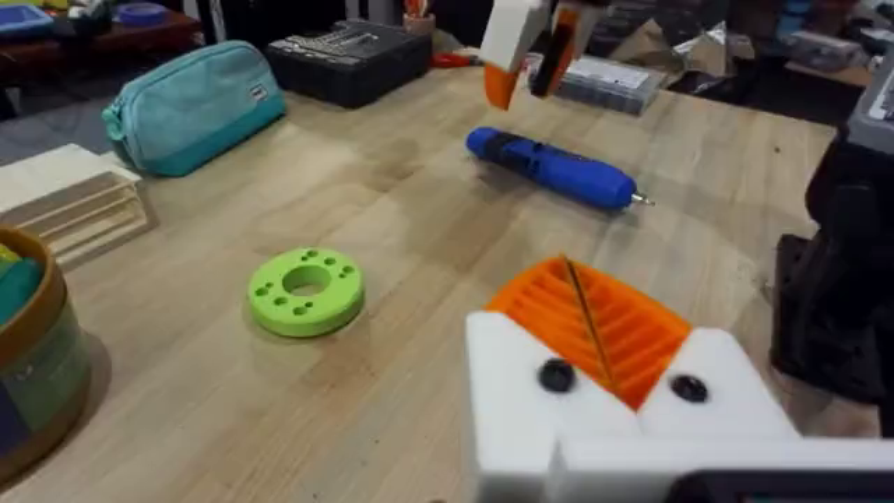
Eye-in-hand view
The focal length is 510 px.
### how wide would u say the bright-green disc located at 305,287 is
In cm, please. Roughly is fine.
9 cm, roughly.

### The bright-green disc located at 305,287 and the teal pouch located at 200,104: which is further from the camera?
That's the teal pouch.

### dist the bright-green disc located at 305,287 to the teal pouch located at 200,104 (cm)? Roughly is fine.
Roughly 29 cm.

